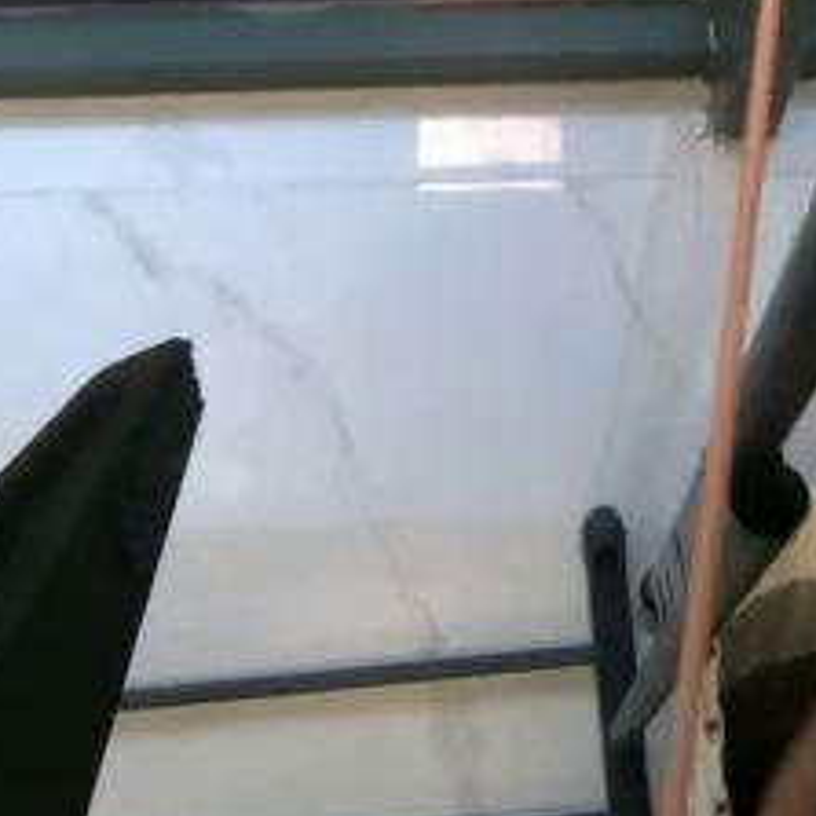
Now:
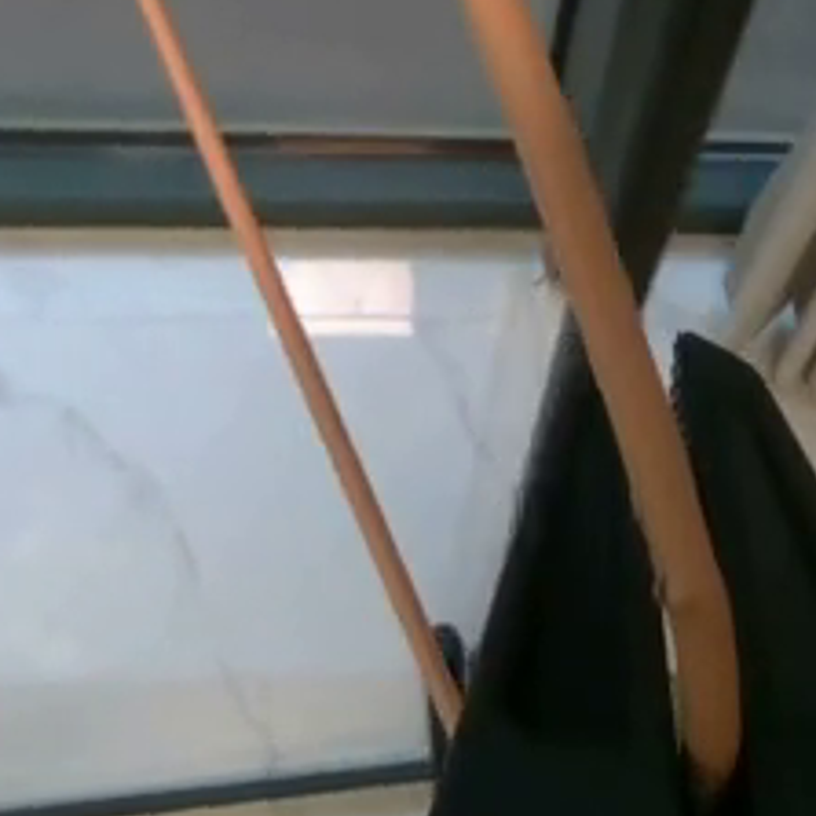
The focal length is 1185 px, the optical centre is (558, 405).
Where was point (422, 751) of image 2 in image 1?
[583, 637]
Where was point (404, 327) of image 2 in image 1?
[555, 186]
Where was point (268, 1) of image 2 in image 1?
out of view
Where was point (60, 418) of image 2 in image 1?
[215, 293]
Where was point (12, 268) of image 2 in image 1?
[161, 137]
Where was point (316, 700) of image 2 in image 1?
[476, 579]
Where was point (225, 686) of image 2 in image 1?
[385, 564]
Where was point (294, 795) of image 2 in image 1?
[456, 674]
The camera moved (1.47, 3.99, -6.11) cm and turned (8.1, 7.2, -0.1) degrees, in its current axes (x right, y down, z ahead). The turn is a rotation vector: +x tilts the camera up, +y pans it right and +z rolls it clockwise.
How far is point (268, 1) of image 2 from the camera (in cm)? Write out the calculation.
Match in image 1: out of view, so can't triangulate
Estimated depth ≈ 122.3 cm
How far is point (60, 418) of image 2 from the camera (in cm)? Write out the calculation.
Match in image 1: (215, 293)
Lens distortion: small
Corrected for the turn = (215, 293) rotated by (-8.1, -7.2, 0.1) degrees = (48, 459)
Shift in y = 459 - 418 = 41 px
Pixels from centre = 459 - 405 = 54 px
Depth = (focal length × move down - pixels from centre × move ahead) / shift = (1185 × 3.99 - 54 × (-6.11)) / 41 = (4728.15 - (-329.94)) / 41 = 5058.09 / 41 = 123.4 cm
